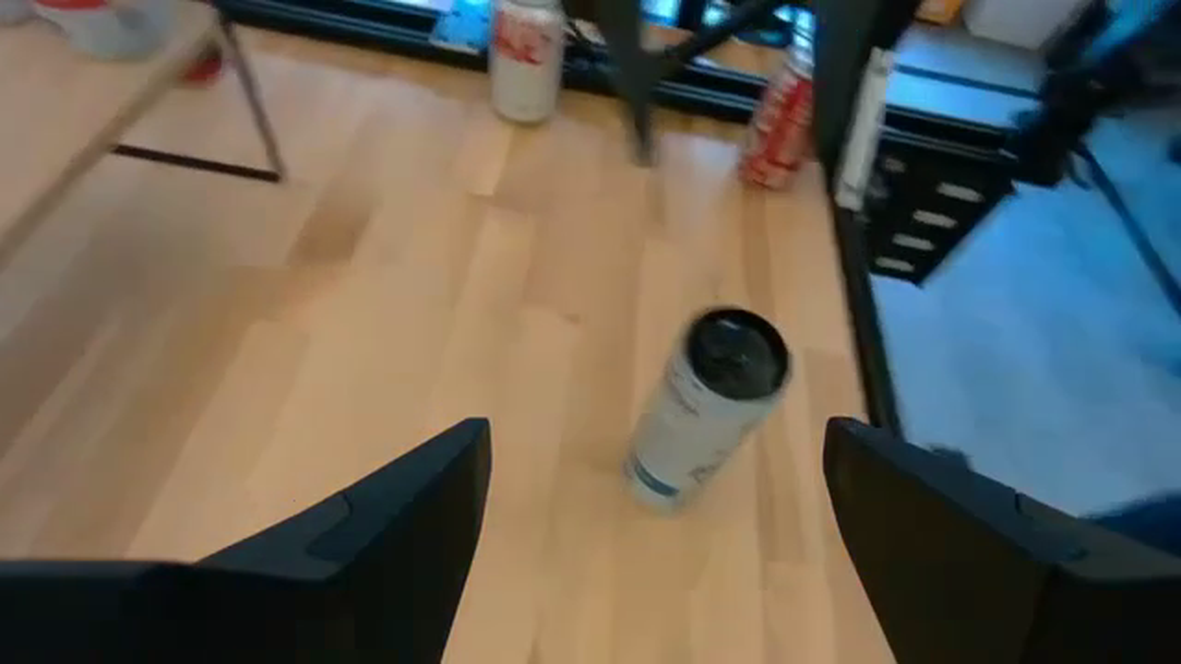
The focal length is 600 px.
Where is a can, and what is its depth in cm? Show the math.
Location: (705, 410)
Endpoints: (660, 386), (751, 431)
Apparent span = sqrt((751 - 660)**2 + (431 - 386)**2) = 102 px
True span ~ 5.0 cm
Depth = focal length * true span / apparent span = 600 * 5.0 / 102 = 29.4 cm
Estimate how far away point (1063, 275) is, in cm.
186.6
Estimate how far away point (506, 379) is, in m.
0.432
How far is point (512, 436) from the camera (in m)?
0.407
